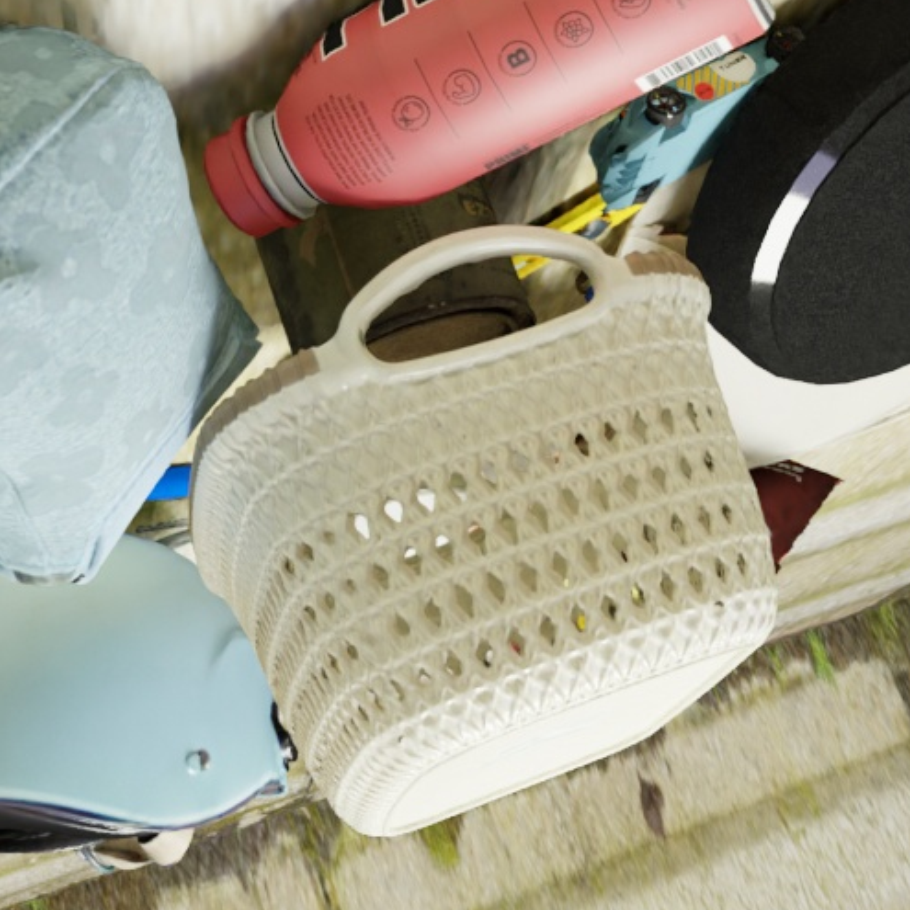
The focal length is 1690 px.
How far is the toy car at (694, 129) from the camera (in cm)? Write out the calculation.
Edge pixels: (595, 172), (802, 37)
Actual span ≈ 9.4 cm
Span in the image = √((802 - 595)² + (172 - 37)²) = 247 px
Distance = focal length × actual span / span in the image = 1690 × 9.4 / 247 = 64.3 cm
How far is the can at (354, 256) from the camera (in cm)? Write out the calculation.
Edge pixels: (279, 317), (513, 261)
Actual span ≈ 8.9 cm
Span in the image = √((513 - 279)² + (317 - 261)²) = 241 px
Distance = focal length × actual span / span in the image = 1690 × 8.9 / 241 = 62.4 cm
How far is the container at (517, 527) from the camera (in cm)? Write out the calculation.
Edge pixels: (194, 562), (706, 304)
Actual span ≈ 20.2 cm
Span in the image = √((706 - 194)² + (562 - 304)²) = 573 px
Distance = focal length × actual span / span in the image = 1690 × 20.2 / 573 = 59.6 cm
